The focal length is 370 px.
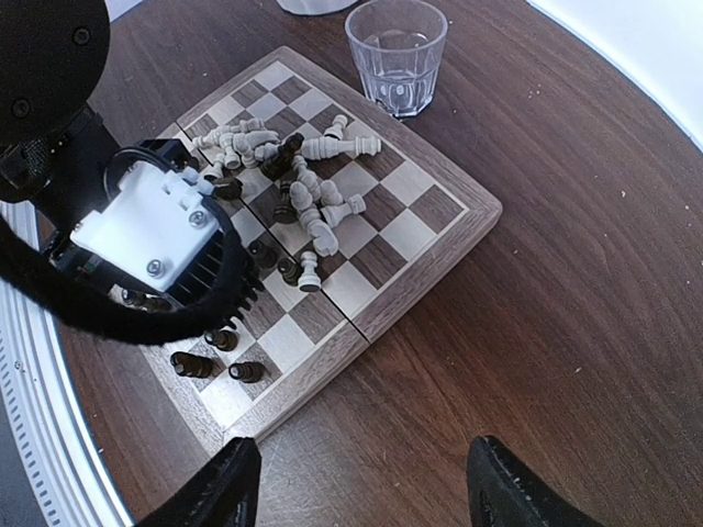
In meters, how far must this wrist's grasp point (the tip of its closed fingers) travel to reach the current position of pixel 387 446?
0.17

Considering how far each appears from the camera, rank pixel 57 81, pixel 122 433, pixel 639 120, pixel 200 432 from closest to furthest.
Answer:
pixel 57 81 < pixel 200 432 < pixel 122 433 < pixel 639 120

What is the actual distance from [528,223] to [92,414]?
427 millimetres

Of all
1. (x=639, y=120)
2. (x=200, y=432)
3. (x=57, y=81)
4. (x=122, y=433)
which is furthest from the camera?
(x=639, y=120)

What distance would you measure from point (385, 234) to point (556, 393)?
0.18 metres

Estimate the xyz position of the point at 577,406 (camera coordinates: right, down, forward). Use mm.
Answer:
(167, 111, 235)

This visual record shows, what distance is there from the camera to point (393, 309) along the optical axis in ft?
0.82

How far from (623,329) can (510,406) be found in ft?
0.39

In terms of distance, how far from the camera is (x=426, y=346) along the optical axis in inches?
10.40

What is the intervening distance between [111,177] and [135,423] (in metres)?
0.23

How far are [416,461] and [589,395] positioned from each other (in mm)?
142

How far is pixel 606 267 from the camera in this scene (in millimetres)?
267

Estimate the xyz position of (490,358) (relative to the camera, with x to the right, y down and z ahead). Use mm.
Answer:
(98, 72, 256)

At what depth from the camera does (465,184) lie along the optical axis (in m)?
0.28

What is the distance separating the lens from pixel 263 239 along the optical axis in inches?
10.91

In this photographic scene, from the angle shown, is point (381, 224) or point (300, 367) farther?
point (381, 224)

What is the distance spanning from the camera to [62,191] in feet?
0.44

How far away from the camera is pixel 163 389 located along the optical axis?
0.888ft

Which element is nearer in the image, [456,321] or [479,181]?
[456,321]

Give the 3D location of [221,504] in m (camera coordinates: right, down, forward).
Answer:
(-0.031, 0.055, 0.068)

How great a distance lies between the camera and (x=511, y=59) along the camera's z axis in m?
0.35

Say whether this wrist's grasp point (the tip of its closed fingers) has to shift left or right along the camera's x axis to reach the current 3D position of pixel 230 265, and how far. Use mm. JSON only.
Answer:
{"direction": "left", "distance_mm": 47}

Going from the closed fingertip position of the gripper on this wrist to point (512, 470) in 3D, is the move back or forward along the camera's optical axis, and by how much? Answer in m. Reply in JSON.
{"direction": "back", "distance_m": 0.021}

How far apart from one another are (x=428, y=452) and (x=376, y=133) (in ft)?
0.83

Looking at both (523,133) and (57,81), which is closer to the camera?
(57,81)

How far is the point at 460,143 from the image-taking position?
1.045 feet

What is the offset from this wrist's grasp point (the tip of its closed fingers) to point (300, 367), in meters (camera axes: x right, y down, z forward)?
(-0.040, 0.017, 0.151)
